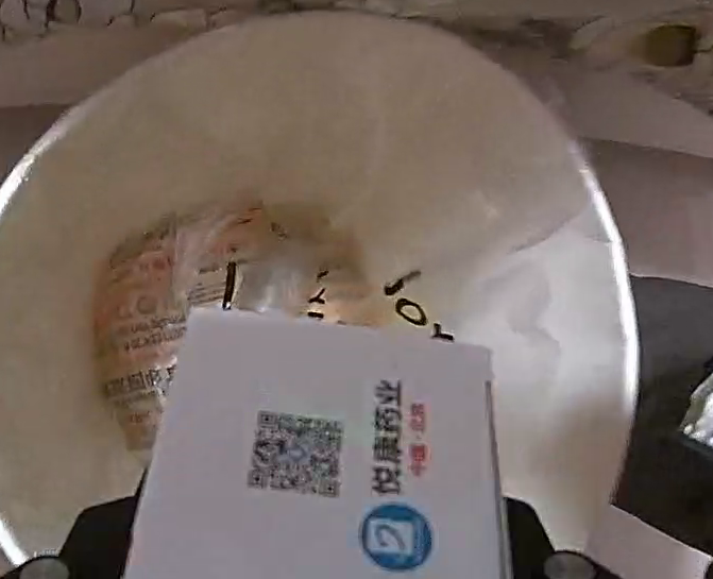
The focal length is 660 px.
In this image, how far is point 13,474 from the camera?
7.41 inches

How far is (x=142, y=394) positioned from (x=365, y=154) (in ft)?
0.769

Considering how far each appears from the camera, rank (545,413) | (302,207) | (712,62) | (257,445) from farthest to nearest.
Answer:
1. (302,207)
2. (545,413)
3. (712,62)
4. (257,445)

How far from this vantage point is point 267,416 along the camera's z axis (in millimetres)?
73

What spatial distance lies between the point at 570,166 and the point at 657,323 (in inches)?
6.93

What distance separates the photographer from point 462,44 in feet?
0.701

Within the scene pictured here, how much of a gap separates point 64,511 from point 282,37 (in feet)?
0.612

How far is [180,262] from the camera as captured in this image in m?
0.435

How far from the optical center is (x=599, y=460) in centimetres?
24.2

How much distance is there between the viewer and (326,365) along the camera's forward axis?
3.14 inches

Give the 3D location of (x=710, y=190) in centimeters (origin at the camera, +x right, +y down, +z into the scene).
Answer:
(39.7, -10.9, 64.6)

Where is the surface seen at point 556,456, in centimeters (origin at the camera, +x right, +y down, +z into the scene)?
(8.6, 7.1, 26.3)

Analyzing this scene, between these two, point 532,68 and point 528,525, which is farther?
point 532,68

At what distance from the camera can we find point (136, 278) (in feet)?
1.379

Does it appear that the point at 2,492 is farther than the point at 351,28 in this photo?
No

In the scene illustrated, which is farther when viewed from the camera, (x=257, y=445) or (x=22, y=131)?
(x=22, y=131)

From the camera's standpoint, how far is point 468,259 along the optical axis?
0.306m

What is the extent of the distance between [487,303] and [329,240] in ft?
0.465

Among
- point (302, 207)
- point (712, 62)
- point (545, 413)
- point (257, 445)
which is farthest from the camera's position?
point (302, 207)

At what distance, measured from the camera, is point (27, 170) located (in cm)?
16.7

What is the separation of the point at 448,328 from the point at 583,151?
13.2cm

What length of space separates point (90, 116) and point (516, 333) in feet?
0.670

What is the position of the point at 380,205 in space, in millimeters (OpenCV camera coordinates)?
(13, -44, 337)
